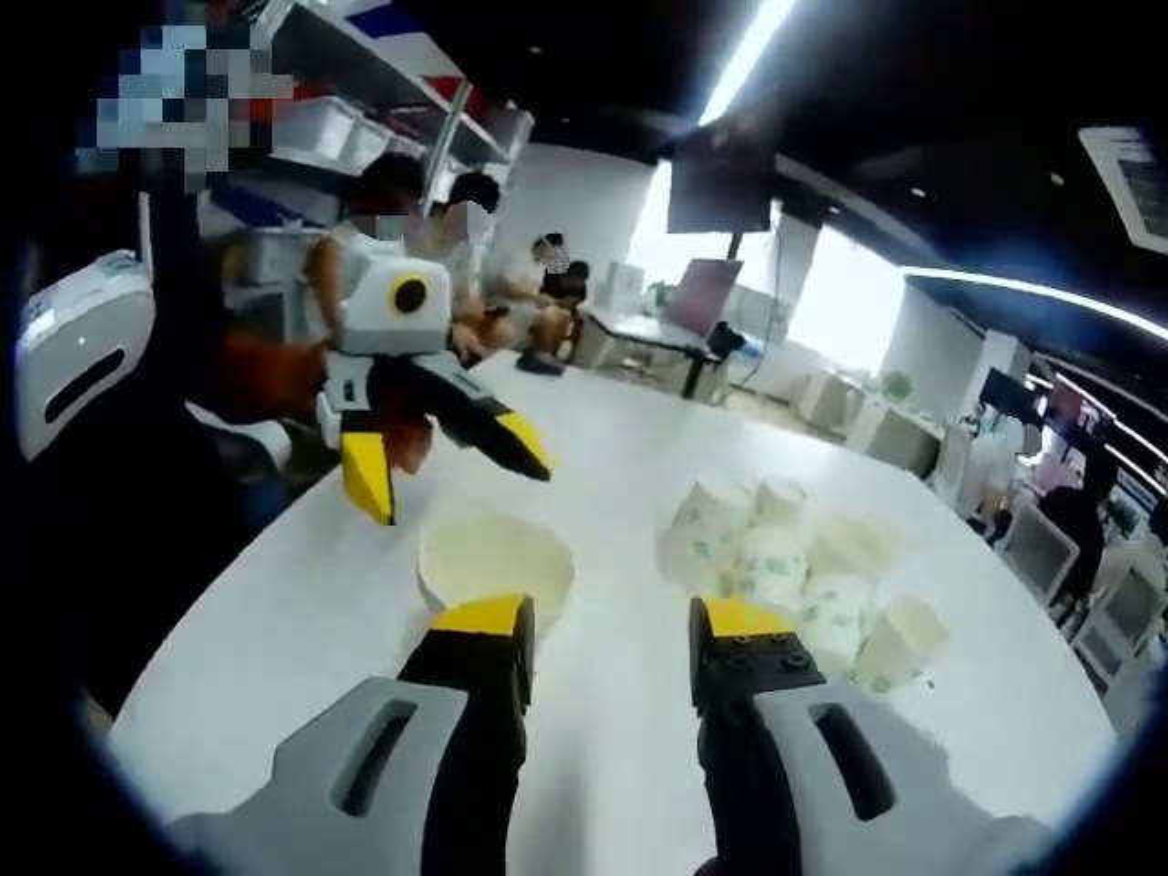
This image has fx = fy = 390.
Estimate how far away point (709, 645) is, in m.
0.08
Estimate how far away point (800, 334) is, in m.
4.65
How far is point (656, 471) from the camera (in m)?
0.50
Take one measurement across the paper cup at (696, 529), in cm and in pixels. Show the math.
Real size ≈ 5.3 cm
Opposite edges: (672, 518), (727, 545)
Size in pixels = sqrt((727 - 672)^2 + (545 - 518)^2) = 61 px
